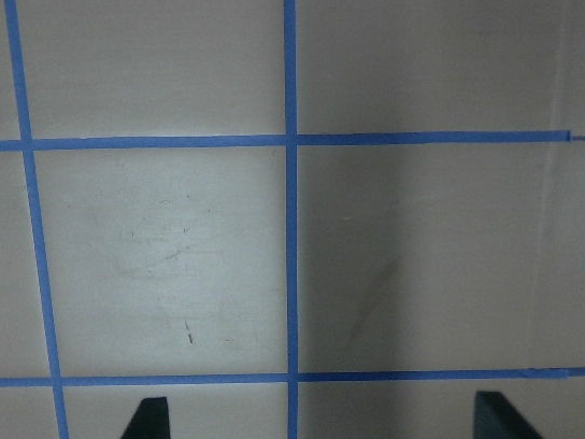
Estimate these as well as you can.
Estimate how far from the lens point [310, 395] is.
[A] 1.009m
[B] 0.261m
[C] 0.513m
C
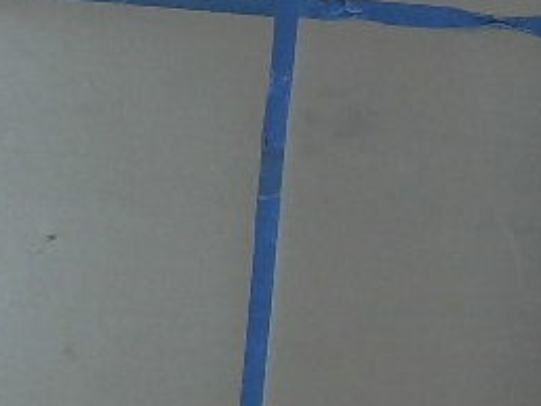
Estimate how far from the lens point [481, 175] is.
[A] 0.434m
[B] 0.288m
A
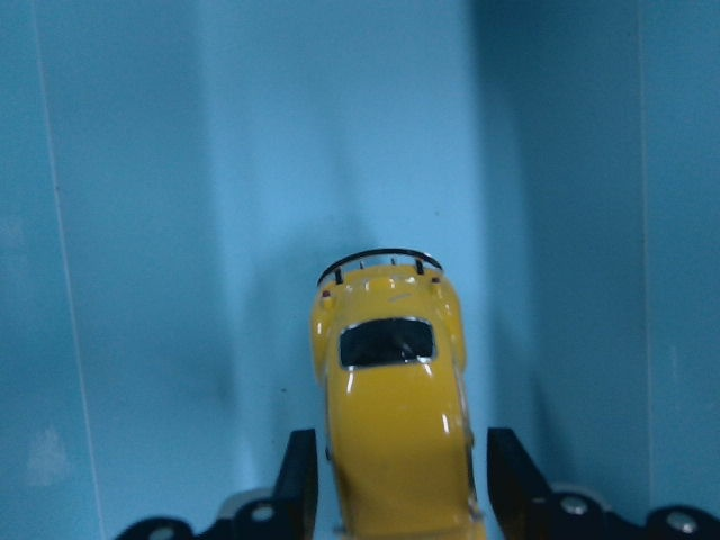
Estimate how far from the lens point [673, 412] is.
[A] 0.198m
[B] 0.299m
A
